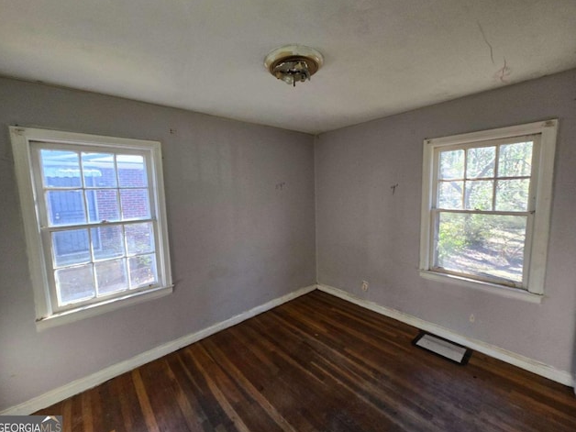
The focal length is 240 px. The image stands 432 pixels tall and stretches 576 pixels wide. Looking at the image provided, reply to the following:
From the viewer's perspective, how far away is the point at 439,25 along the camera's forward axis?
1.14m

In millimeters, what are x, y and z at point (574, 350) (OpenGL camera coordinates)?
(2111, -993, -1722)

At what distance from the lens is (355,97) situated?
2045 mm

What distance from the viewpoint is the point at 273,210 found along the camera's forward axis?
9.96ft

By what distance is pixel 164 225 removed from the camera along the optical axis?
2189 mm

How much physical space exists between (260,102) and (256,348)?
2312 mm

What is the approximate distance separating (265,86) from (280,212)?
1.61 m

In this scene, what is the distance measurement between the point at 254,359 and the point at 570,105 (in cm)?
313

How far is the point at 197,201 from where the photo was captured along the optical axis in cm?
240

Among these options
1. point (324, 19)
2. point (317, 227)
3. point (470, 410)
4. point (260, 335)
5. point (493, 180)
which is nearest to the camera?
point (324, 19)

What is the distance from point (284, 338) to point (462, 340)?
5.62ft

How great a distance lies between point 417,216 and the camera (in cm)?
247

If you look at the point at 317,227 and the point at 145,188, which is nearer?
the point at 145,188

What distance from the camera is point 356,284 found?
10.2 ft

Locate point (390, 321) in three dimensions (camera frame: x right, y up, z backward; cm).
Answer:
(117, -120, -269)

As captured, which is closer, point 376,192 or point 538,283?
point 538,283

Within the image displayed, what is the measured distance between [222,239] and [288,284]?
4.02 ft

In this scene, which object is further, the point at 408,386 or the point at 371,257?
the point at 371,257

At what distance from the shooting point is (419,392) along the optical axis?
1.75 meters

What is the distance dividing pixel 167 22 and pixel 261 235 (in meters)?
2.18

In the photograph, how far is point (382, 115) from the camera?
2573 mm

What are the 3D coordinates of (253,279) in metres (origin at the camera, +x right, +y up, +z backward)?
(-0.42, -0.78, -2.91)

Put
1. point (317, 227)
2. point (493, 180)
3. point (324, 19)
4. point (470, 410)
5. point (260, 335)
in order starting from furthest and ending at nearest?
point (317, 227) → point (260, 335) → point (493, 180) → point (470, 410) → point (324, 19)
